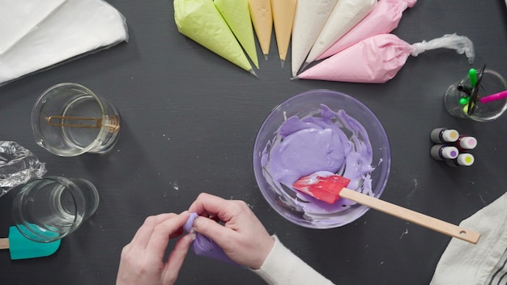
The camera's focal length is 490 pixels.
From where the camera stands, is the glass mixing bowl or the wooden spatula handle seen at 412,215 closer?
The wooden spatula handle.
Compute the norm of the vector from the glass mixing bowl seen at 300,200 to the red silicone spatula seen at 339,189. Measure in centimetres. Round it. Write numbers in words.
Nine centimetres.
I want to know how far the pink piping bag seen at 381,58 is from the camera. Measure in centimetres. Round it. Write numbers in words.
Seventy-seven centimetres.
